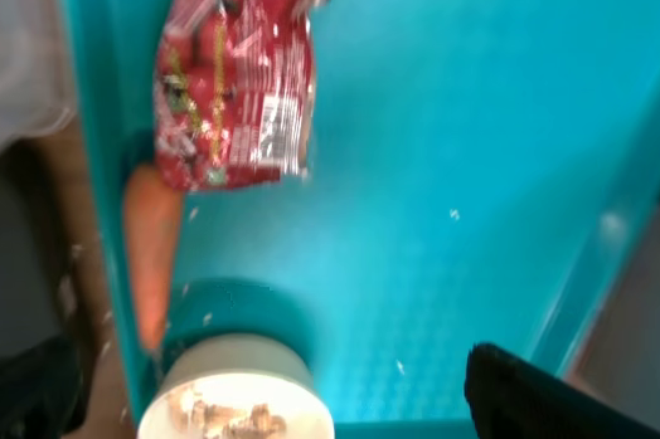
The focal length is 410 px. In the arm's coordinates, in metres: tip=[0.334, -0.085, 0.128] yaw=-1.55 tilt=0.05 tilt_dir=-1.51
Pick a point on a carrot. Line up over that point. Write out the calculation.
Carrot: at (154, 200)
Going straight down, the gripper lands at: (260, 181)
Error right in the image ≈ -0.051 m
Error up in the image ≈ -0.009 m
Image right, in the arm's axes = (cos(yaw), sin(yaw)) = (cos(-1.55), sin(-1.55)) = (0.021, -1.000)
Image up, in the arm's axes = (-sin(yaw), cos(yaw)) = (1.000, 0.021)
Move = error right × image right + error up × image up = -0.051 × (0.021, -1.000) + (-0.009) × (1.000, 0.021) = (-0.010, 0.051) m
Goal = tip + move = (0.334, -0.085) + (-0.010, 0.051) = (0.324, -0.034) m
Length of the move = √((-0.010)² + 0.051²) = 0.052 m
Lined up already (within 0.02 m)? 0.052 ≥ 0.02, so no
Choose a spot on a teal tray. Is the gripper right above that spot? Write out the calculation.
Teal tray: at (445, 243)
Going straight down, the gripper lands at: (260, 181)
Error right in the image ≈ 0.111 m
Error up in the image ≈ -0.051 m
Image right, in the arm's axes = (cos(yaw), sin(yaw)) = (cos(-1.55), sin(-1.55)) = (0.021, -1.000)
Image up, in the arm's axes = (-sin(yaw), cos(yaw)) = (1.000, 0.021)
Move = error right × image right + error up × image up = 0.111 × (0.021, -1.000) + (-0.051) × (1.000, 0.021) = (-0.049, -0.112) m
Goal = tip + move = (0.334, -0.085) + (-0.049, -0.112) = (0.285, -0.197) m
Length of the move = √((-0.049)² + (-0.112)²) = 0.122 m
Lined up (within 0.02 m)? 0.122 ≥ 0.02, so no
